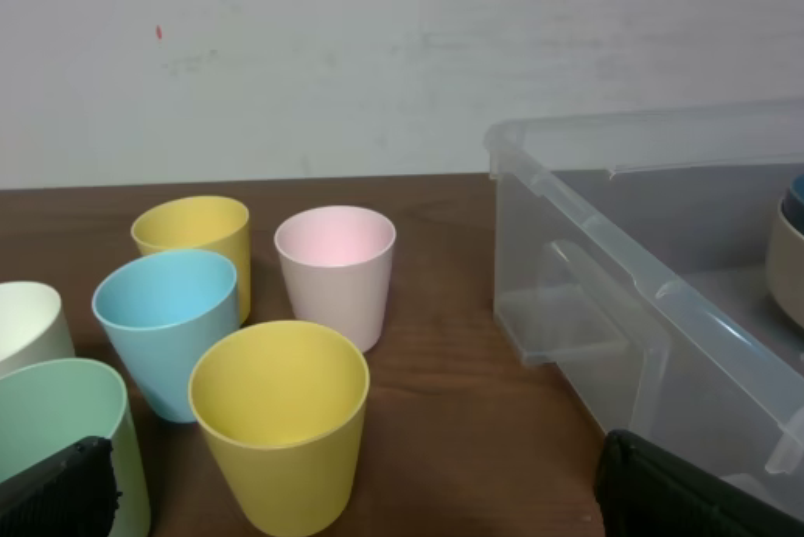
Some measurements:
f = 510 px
In this image, how far are the gripper's fingertips from the yellow cup at (282,375)? Roughly 6.3 in
Exercise: find the lateral displacement from the fingertips to the small white bowl at (803,265). Right by 10.8 in
Moving forward 10 in along where it's aimed, does the hand stay short of the small white bowl at (803,265)? No
How far must the end effector move forward until its tips are level with the container at (706,347)? Roughly 2.3 in
Lateral offset direction of the container at (706,347) relative to the TCP: left or right? Right
Tell me the sideways offset of the green cup at (56,403) relative to the end effector. Left by 5.3 in
